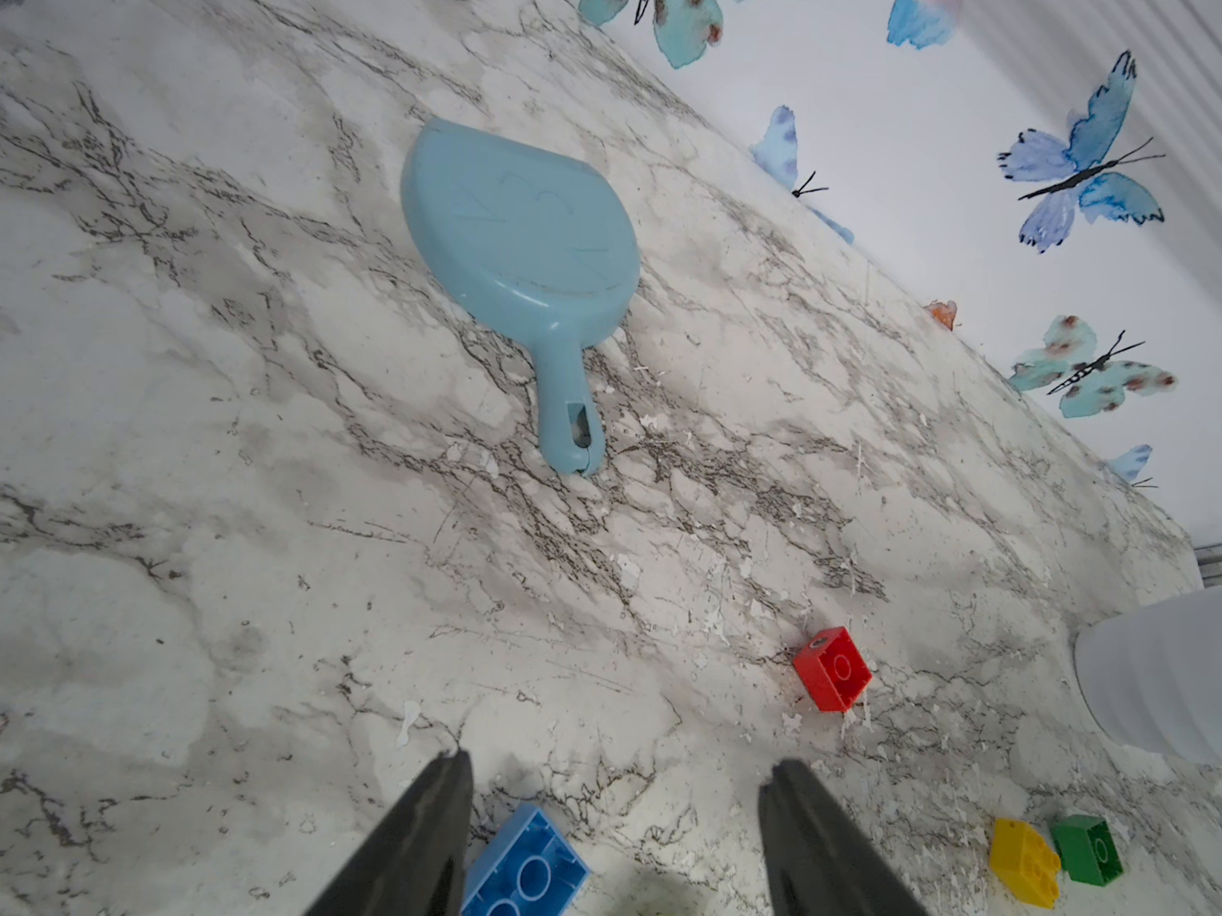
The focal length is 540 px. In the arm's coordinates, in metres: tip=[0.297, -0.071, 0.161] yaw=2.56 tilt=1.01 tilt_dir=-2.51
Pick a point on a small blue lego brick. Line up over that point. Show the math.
Small blue lego brick: at (527, 873)
Where the gripper would land: (430, 764)
Gap right in the picture ≈ 0.037 m
Gap up in the picture ≈ -0.036 m
Picture right, in the arm's axes = (cos(yaw), sin(yaw)) = (cos(2.56), sin(2.56)) = (-0.836, 0.549)
Picture up, in the arm's axes = (-sin(yaw), cos(yaw)) = (-0.549, -0.836)
Move = gap right × picture right + gap up × picture up = 0.037 × (-0.836, 0.549) + (-0.036) × (-0.549, -0.836) = (-0.011, 0.050) m
New position = tip + move = (0.297, -0.071) + (-0.011, 0.050) = (0.286, -0.021) m
Length of the move = √((-0.011)² + 0.050²) = 0.051 m
Lined up already (within 0.02 m)? 0.051 ≥ 0.02, so no
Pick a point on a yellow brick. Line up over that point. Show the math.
Yellow brick: at (1023, 860)
Where the gripper would land: (430, 764)
Gap right in the picture ≈ 0.351 m
Gap up in the picture ≈ -0.054 m
Picture right, in the arm's axes = (cos(yaw), sin(yaw)) = (cos(2.56), sin(2.56)) = (-0.836, 0.549)
Picture up, in the arm's axes = (-sin(yaw), cos(yaw)) = (-0.549, -0.836)
Move = gap right × picture right + gap up × picture up = 0.351 × (-0.836, 0.549) + (-0.054) × (-0.549, -0.836) = (-0.264, 0.238) m
New position = tip + move = (0.297, -0.071) + (-0.264, 0.238) = (0.033, 0.167) m
Length of the move = √((-0.264)² + 0.238²) = 0.355 m
Lined up already (within 0.02 m)? 0.355 ≥ 0.02, so no
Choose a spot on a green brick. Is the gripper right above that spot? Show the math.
Green brick: at (1082, 837)
Where the gripper would land: (430, 764)
Gap right in the picture ≈ 0.420 m
Gap up in the picture ≈ -0.047 m
Picture right, in the arm's axes = (cos(yaw), sin(yaw)) = (cos(2.56), sin(2.56)) = (-0.836, 0.549)
Picture up, in the arm's axes = (-sin(yaw), cos(yaw)) = (-0.549, -0.836)
Move = gap right × picture right + gap up × picture up = 0.420 × (-0.836, 0.549) + (-0.047) × (-0.549, -0.836) = (-0.325, 0.270) m
New position = tip + move = (0.297, -0.071) + (-0.325, 0.270) = (-0.028, 0.199) m
Length of the move = √((-0.325)² + 0.270²) = 0.423 m
Lined up (within 0.02 m)? 0.423 ≥ 0.02, so no
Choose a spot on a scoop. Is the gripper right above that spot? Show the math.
Scoop: at (516, 216)
Where the gripper would land: (430, 764)
Gap right in the picture ≈ 0.006 m
Gap up in the picture ≈ 0.254 m
Picture right, in the arm's axes = (cos(yaw), sin(yaw)) = (cos(2.56), sin(2.56)) = (-0.836, 0.549)
Picture up, in the arm's axes = (-sin(yaw), cos(yaw)) = (-0.549, -0.836)
Move = gap right × picture right + gap up × picture up = 0.006 × (-0.836, 0.549) + 0.254 × (-0.549, -0.836) = (-0.144, -0.209) m
New position = tip + move = (0.297, -0.071) + (-0.144, -0.209) = (0.153, -0.280) m
Length of the move = √((-0.144)² + (-0.209)²) = 0.254 m
Lined up (within 0.02 m)? 0.254 ≥ 0.02, so no
